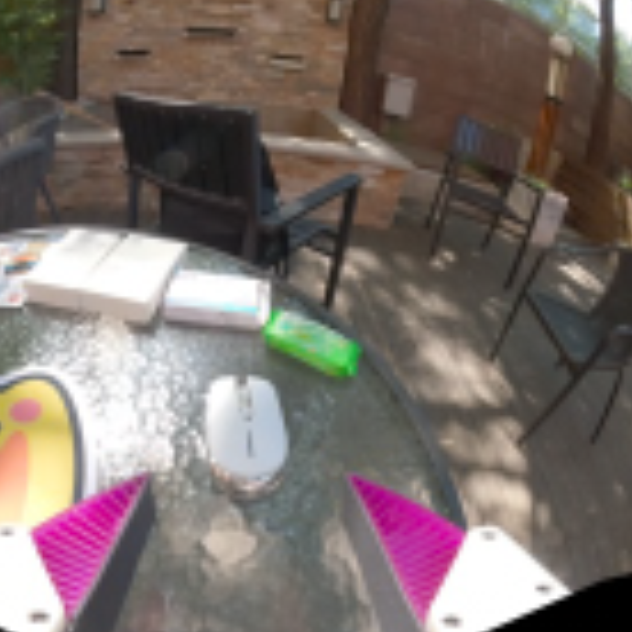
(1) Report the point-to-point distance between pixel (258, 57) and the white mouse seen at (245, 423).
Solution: 3.90 metres
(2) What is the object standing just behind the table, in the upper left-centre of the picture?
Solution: It is a black outdoor armchair.
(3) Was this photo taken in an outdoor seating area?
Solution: Yes, it shows an outdoor patio.
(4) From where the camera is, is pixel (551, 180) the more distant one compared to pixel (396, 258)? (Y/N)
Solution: Y
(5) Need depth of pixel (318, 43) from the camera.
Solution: 3.20 metres
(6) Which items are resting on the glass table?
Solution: White mouse, green packet, white boxes, yellow mat
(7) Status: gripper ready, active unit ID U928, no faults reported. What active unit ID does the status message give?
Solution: U928
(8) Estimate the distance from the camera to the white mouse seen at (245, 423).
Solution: 0.28 metres
